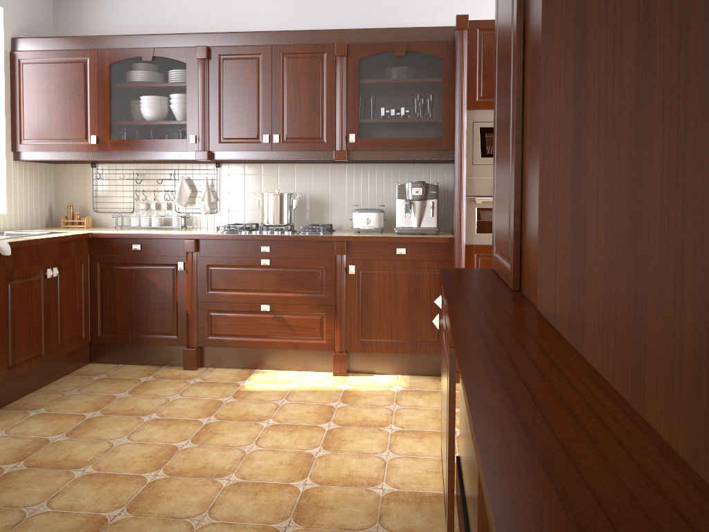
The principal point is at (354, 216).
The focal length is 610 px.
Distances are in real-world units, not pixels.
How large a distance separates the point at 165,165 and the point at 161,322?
3.77 ft

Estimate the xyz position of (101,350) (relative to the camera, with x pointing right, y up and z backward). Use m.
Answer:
(-1.56, -0.82, -3.77)

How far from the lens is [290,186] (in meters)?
4.16

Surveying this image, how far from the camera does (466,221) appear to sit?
11.4 ft

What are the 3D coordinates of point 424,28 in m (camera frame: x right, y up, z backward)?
(0.41, 1.10, -3.58)

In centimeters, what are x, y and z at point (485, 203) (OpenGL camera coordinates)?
(74, 8, -345)

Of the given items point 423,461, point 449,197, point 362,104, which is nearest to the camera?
point 423,461

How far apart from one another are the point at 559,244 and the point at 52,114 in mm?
3492

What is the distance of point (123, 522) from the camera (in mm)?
1954

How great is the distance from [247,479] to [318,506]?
1.10 ft

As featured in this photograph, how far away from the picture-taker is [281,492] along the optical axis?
7.08 ft

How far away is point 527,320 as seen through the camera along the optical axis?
1.24 meters

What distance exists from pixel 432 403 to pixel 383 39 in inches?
81.3

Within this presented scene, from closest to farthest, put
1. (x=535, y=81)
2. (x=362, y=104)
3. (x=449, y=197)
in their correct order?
(x=535, y=81) → (x=362, y=104) → (x=449, y=197)

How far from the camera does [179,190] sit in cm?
414

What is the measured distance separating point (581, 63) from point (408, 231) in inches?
91.5

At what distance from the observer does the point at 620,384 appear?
1361 millimetres

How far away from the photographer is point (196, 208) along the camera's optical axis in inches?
167

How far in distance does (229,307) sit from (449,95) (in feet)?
5.91

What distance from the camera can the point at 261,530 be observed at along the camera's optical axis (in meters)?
1.91

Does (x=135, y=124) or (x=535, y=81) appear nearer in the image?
(x=535, y=81)

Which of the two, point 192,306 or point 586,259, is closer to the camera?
point 586,259

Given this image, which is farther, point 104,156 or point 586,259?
point 104,156
